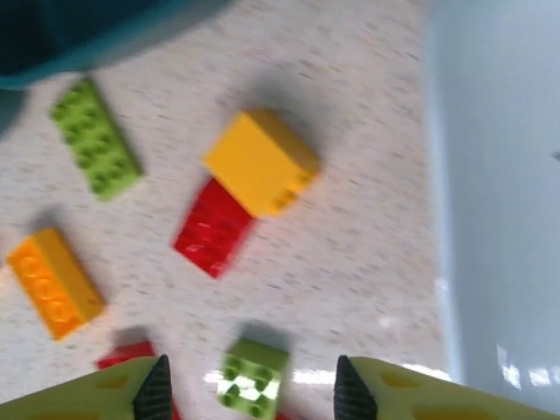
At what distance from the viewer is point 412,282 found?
0.23 metres

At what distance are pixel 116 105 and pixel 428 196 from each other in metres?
0.17

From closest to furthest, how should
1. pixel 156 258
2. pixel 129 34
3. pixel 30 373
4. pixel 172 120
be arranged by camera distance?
pixel 129 34 < pixel 172 120 < pixel 156 258 < pixel 30 373

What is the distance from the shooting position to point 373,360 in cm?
8.7

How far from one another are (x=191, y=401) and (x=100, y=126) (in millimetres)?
172

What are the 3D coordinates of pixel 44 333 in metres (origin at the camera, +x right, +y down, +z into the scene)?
(-0.163, 0.085, 0.327)

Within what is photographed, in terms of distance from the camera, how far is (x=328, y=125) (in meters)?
0.23

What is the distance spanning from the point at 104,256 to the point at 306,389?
14.3 cm

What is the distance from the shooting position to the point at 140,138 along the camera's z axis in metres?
0.27

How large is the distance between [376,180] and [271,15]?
0.09 metres

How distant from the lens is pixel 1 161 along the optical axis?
1.007ft

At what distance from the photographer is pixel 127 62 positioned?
0.853 feet

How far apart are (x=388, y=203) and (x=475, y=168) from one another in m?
0.04

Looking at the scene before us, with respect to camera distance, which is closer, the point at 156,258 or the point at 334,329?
the point at 334,329

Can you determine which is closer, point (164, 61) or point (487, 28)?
point (487, 28)

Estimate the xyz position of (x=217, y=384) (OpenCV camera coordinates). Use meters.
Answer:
(-0.037, 0.102, 0.285)

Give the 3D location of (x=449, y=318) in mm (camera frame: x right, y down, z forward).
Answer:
(78, 50, 232)

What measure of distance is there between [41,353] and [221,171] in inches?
8.46

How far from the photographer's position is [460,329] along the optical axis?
0.759 ft

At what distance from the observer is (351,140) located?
22.9 centimetres

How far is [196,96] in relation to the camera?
25.1cm

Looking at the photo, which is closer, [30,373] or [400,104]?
[400,104]

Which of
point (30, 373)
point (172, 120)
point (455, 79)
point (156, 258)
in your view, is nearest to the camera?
point (455, 79)
